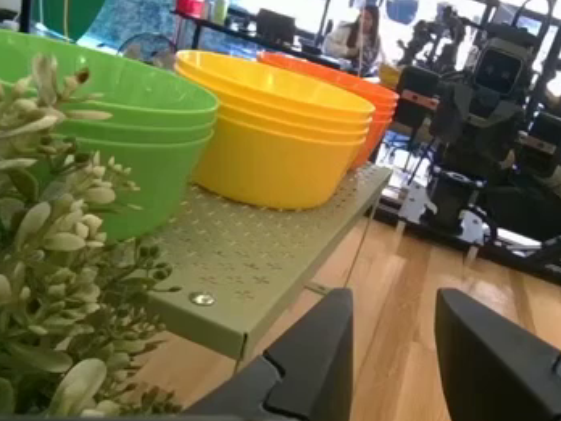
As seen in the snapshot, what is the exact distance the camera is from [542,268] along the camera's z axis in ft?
2.286

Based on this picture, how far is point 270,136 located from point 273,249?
59mm

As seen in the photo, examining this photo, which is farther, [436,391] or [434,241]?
[434,241]

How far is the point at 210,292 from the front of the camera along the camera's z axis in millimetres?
203

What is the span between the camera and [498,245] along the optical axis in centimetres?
71.2

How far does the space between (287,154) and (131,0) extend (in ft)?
15.824

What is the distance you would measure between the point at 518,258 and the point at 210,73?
1.900 feet

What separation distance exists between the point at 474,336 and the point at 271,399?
0.036m

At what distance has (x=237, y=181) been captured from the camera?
0.289 m

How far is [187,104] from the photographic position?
25.4 centimetres

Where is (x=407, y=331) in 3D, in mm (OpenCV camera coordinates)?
(120, 115, 482)

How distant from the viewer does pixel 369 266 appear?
59.9 centimetres

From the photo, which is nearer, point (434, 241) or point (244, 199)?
point (244, 199)

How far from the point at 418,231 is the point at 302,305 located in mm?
318

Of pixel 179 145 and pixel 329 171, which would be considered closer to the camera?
pixel 179 145

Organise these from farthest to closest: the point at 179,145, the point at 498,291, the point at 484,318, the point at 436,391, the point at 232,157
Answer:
the point at 498,291 > the point at 436,391 > the point at 232,157 > the point at 179,145 > the point at 484,318

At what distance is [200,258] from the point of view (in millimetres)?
226

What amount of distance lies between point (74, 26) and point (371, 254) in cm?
487.4

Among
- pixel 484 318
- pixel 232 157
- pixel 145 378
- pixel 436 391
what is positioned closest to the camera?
pixel 484 318

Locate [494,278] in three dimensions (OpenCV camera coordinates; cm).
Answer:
(28.2, 8.9, 65.8)

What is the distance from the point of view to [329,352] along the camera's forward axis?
0.245ft

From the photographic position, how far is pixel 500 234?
746 mm

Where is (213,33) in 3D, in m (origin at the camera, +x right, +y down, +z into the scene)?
(-0.527, -1.437, 4.375)
